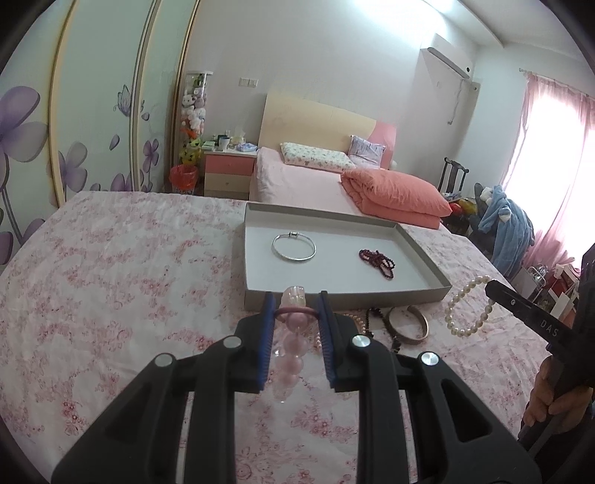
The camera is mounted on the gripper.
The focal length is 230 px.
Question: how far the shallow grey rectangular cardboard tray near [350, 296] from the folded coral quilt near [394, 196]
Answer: ~118 cm

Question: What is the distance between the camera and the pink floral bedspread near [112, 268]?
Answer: ~23 cm

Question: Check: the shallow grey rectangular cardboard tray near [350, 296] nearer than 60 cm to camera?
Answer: yes

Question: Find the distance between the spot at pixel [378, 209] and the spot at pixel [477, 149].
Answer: ~223 cm

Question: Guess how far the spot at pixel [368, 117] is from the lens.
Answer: ~213 cm

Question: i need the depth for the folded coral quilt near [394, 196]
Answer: ~126 cm

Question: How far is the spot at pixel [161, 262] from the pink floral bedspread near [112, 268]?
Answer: ~8 cm

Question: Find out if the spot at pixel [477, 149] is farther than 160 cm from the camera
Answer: yes

